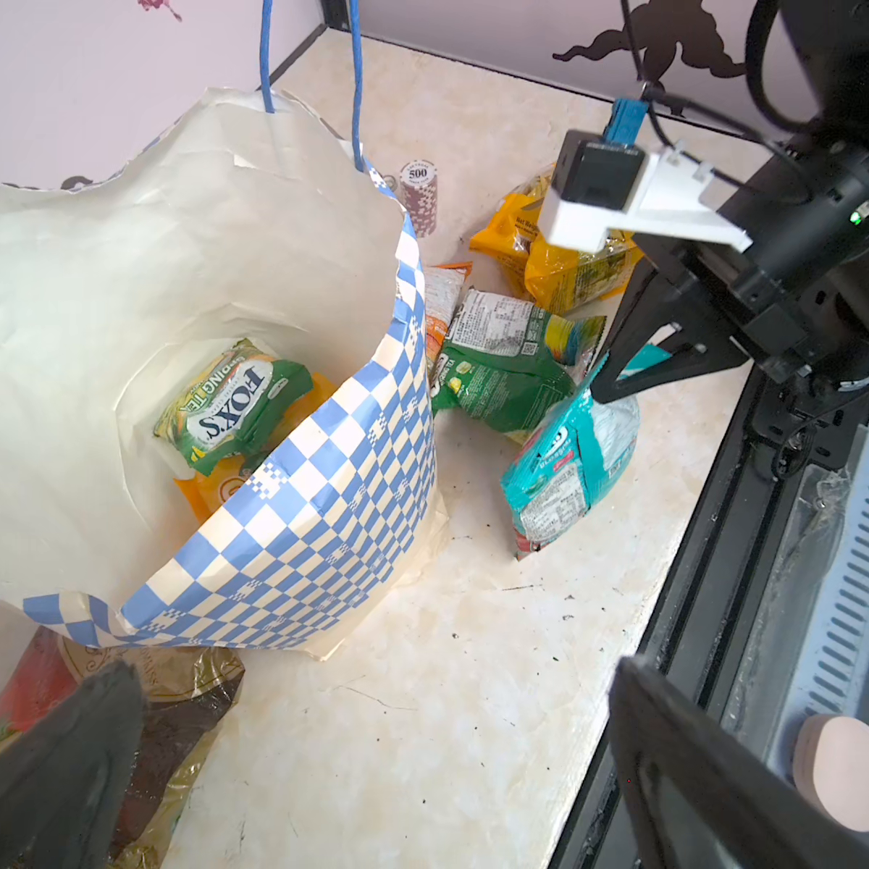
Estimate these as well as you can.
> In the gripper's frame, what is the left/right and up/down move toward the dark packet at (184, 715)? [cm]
Left: 12.7 cm; down: 24.0 cm.
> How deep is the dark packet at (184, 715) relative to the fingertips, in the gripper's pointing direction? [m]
0.153 m.
